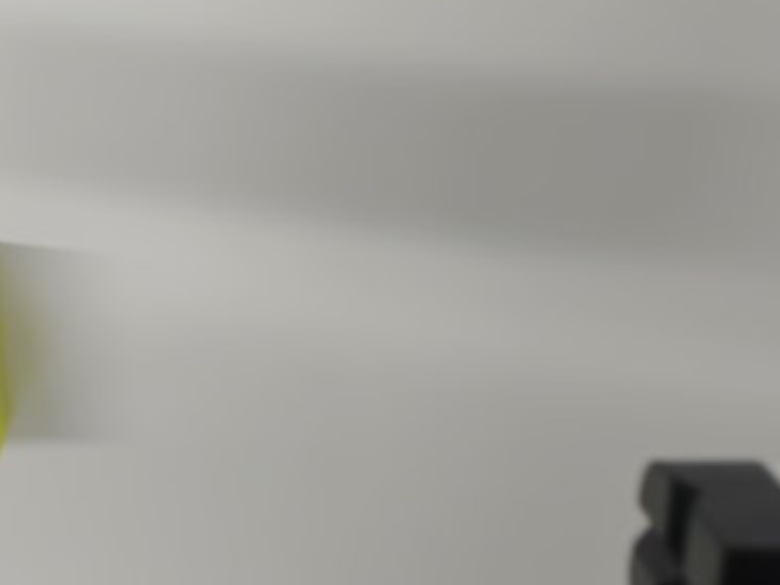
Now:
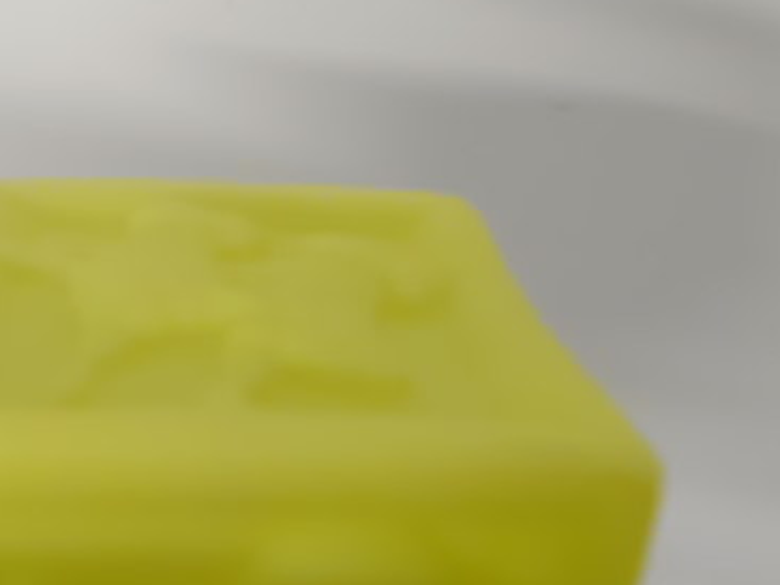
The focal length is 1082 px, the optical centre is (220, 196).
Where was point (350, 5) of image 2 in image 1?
out of view
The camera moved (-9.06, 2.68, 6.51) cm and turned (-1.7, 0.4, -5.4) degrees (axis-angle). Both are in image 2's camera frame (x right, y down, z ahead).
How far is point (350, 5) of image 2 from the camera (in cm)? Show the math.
Same point in image 1: out of view, so can't triangulate
Estimated depth ≈ 20.4 cm
